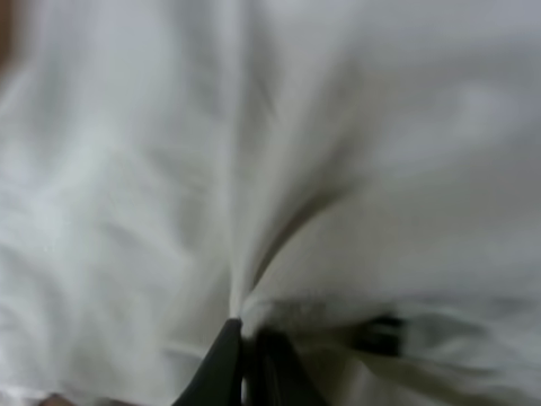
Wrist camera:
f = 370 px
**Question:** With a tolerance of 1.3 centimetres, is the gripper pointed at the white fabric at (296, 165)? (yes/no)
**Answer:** No.

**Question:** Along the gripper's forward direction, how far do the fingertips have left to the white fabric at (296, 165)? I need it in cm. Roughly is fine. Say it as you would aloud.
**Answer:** Eight centimetres.

